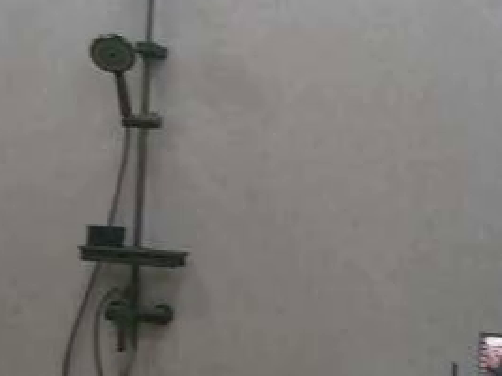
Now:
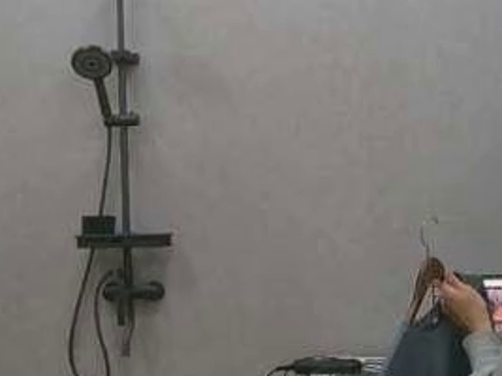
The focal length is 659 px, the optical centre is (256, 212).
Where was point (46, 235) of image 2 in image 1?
[48, 241]
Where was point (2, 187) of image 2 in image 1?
[6, 183]
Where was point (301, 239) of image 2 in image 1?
[332, 273]
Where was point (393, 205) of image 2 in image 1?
[442, 244]
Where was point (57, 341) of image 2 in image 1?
[50, 359]
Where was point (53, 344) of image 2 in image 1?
[46, 363]
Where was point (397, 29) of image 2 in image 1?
[464, 42]
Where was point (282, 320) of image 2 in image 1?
[303, 362]
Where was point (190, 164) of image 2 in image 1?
[214, 176]
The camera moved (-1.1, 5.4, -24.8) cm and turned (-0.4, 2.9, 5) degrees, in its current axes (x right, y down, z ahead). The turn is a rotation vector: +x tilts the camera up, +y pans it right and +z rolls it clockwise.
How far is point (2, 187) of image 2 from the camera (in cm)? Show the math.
Match in image 1: (6, 183)
Lens distortion: small
Without the rotation = (6, 183) rotated by (0.4, -2.9, -5) degrees = (-35, 202)
Disparity in x = -35 − 2 = -37 px
Pixels from centre = -35 − 256 = -291 px
Depth = (focal length × move right − pixels from centre × move ahead) / disparity = (659 × (-1.1) − (-291) × (-24.8)) / (-37) = (-724.9 − 7216.8) / (-37) = -7941.7 / (-37) = 214.6 cm
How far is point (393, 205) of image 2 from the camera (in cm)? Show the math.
Match in image 1: (442, 244)
Lens distortion: small
Without the rotation = (442, 244) rotated by (0.4, -2.9, -5) degrees = (408, 224)
Disparity in y = 224 − 205 = 19 px
Pixels from centre = 224 − 212 = 12 px
Depth = (focal length × move down − pixels from centre × move ahead) / disparity = (659 × 5.4 − 12 × (-24.8)) / 19 = (3558.6 − (-297.6)) / 19 = 3856.2 / 19 = 203.0 cm
